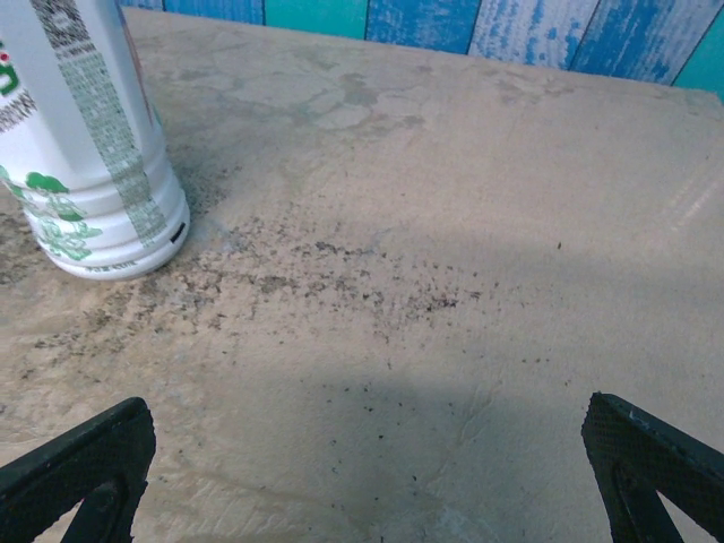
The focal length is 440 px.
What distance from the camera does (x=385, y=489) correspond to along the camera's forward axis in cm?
16.1

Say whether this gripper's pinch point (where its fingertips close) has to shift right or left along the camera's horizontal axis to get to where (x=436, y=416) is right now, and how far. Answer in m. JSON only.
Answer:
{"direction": "right", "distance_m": 0.029}

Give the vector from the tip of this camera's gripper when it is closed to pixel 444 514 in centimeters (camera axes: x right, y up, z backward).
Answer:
(2.8, -5.5, -6.2)

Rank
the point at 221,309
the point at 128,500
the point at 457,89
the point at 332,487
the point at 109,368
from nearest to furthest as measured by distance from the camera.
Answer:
the point at 128,500, the point at 332,487, the point at 109,368, the point at 221,309, the point at 457,89

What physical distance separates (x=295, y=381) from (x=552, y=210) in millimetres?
186

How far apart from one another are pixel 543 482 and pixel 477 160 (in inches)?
7.87

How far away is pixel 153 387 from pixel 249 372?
0.038 metres

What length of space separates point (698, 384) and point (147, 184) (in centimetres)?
25.9

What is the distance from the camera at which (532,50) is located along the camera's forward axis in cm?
39.8

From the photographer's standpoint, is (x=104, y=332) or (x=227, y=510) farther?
(x=104, y=332)

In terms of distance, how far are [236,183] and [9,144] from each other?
12.2cm

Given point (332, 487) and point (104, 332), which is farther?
point (104, 332)

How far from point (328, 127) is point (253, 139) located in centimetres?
5.2

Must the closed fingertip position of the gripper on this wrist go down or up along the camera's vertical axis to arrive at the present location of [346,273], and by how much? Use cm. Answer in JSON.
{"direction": "up", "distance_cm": 3.0}

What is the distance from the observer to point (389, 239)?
24.1cm

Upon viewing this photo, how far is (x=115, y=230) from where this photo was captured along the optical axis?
7.15 inches

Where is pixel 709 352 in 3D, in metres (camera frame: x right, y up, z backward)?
(0.169, -0.040, -0.213)

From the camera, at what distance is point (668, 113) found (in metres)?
0.360

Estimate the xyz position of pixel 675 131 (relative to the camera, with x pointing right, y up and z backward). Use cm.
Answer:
(24.6, 10.7, -34.3)

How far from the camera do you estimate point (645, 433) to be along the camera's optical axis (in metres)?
0.075

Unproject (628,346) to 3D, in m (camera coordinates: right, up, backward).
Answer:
(0.128, -0.037, -0.211)

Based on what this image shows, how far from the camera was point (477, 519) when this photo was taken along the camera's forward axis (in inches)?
6.20

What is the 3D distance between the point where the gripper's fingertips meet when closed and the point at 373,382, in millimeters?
93

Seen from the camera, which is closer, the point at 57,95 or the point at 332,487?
the point at 57,95

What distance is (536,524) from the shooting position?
0.519 feet

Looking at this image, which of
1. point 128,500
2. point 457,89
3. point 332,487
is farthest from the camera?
point 457,89

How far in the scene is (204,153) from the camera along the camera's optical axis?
274 mm
